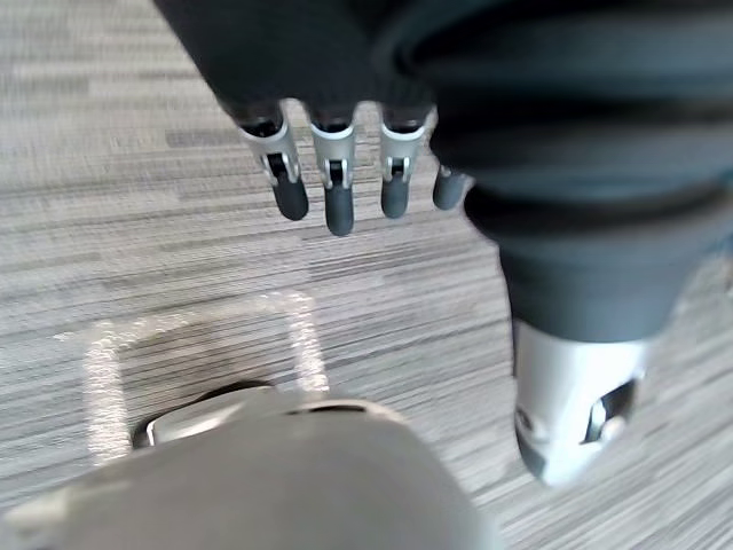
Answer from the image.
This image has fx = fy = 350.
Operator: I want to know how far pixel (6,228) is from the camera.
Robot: 0.456 metres
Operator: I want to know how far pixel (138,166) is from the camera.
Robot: 0.528 metres
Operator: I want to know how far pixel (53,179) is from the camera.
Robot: 0.485 metres
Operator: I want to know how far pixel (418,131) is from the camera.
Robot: 0.127 metres
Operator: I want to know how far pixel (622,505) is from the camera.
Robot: 0.780 metres
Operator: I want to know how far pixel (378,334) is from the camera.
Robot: 0.627 metres
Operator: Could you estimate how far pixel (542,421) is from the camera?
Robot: 0.075 metres
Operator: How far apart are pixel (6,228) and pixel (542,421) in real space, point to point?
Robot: 0.663 metres
